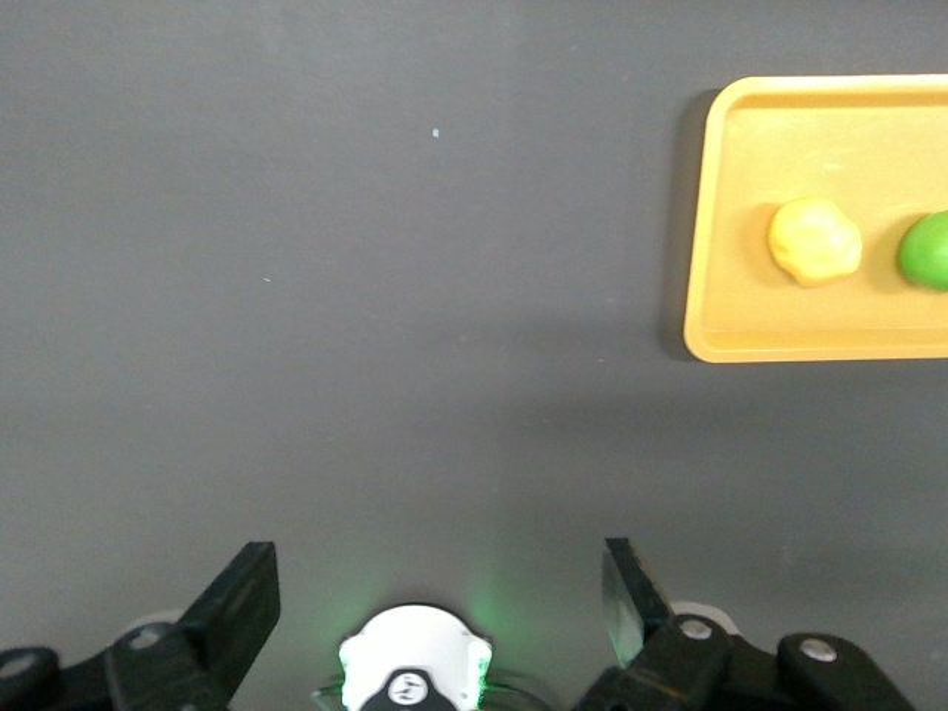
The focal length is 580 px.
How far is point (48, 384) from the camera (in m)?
0.596
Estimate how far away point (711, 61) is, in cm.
51.0
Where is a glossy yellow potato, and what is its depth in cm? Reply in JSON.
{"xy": [815, 240], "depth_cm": 51.4}
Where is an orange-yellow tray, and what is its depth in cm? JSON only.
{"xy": [861, 141], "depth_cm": 53.1}
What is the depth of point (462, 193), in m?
0.543
